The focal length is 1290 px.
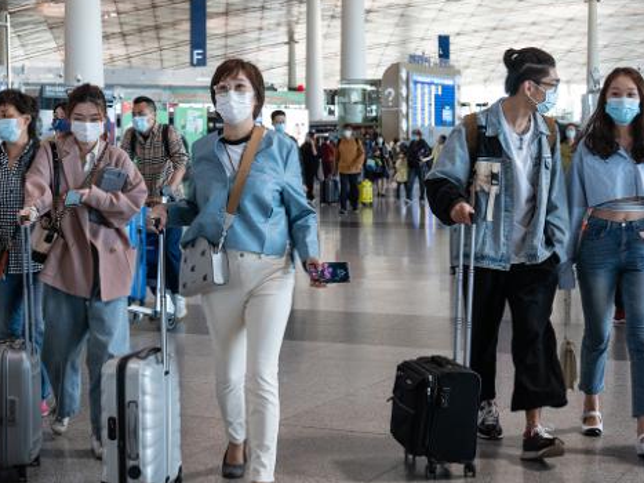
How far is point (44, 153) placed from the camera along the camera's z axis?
19.6 feet

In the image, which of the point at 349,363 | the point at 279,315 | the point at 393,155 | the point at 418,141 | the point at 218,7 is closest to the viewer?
the point at 279,315

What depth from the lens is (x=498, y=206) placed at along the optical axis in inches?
223

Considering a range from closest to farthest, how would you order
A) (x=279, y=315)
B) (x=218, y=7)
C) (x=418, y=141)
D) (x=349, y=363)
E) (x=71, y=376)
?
(x=279, y=315) < (x=71, y=376) < (x=349, y=363) < (x=418, y=141) < (x=218, y=7)

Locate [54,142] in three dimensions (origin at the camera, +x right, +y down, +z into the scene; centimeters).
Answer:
(-125, -46, 603)

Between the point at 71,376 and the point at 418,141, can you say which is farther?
the point at 418,141

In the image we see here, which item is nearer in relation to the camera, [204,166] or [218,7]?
[204,166]

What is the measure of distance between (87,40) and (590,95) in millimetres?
18574

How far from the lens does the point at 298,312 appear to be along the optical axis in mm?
10851

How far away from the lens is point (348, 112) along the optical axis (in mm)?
45914

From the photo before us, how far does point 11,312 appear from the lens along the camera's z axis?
22.0 feet

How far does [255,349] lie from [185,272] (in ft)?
1.47

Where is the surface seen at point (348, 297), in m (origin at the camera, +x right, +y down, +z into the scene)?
(0.24, 0.51, 11.88)

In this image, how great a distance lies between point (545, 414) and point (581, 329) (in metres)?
2.99

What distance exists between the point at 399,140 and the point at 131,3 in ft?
111

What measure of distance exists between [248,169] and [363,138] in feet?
107

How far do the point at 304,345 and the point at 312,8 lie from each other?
45.5 m

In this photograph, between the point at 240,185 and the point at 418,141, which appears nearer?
the point at 240,185

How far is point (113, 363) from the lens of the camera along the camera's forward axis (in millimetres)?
5079

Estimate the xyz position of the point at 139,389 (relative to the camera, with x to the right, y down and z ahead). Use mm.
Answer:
(-698, 569, 4954)

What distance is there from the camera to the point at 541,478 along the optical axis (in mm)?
5402

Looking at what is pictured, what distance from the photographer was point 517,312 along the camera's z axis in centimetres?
576

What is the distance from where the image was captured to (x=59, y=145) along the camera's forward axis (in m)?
6.03
